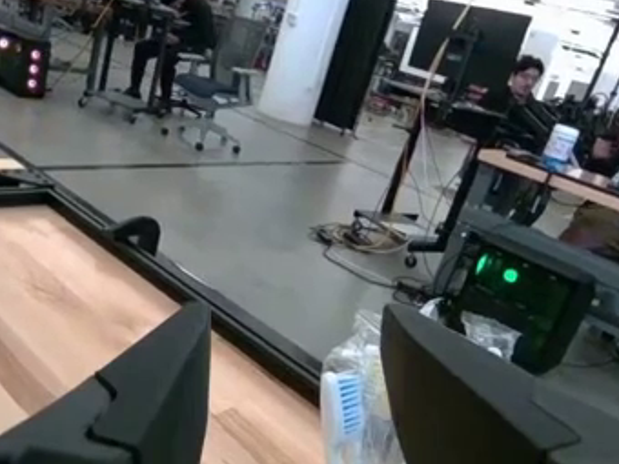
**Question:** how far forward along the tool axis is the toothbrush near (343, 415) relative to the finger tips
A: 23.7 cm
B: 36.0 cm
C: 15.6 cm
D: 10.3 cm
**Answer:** D

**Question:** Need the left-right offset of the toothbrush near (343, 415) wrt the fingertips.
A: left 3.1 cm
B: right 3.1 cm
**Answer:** B

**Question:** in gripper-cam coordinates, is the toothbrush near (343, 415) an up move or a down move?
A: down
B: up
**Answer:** A

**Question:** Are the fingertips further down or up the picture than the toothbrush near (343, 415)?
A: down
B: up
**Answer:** B

